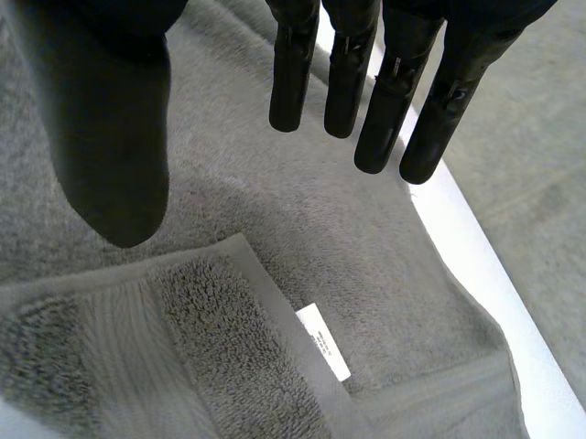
Tell which is farther away: the spot at (546, 364) or the spot at (329, 39).
Answer: spot at (329, 39)
Would you say the spot at (522, 333) sits under 9 inches away from the camera? Reply YES or NO.
Answer: NO
how far away is the spot at (486, 210) from the camera in this shot
Report lengths in inches. A rough figure will do.
Answer: 24
